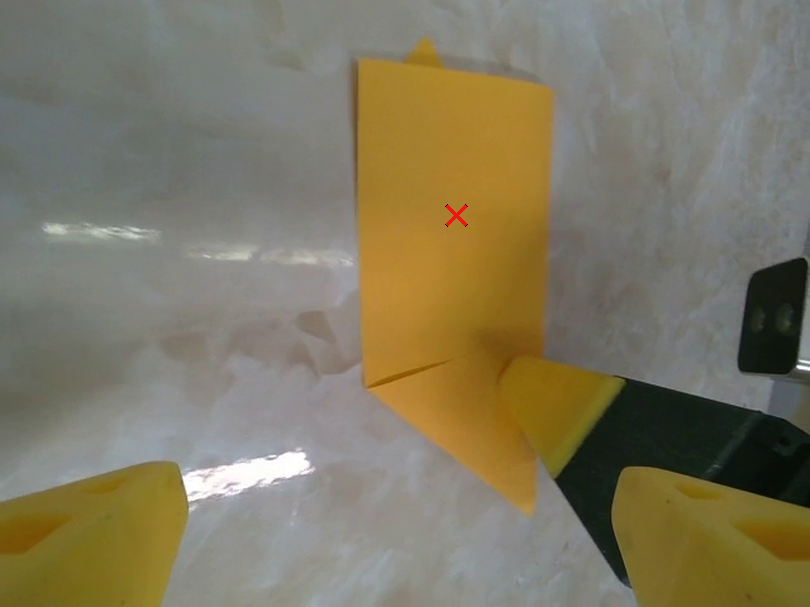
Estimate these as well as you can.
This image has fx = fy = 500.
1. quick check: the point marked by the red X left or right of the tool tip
Right.
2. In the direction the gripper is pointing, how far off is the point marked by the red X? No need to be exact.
10 cm.
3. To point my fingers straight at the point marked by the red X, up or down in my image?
Up.
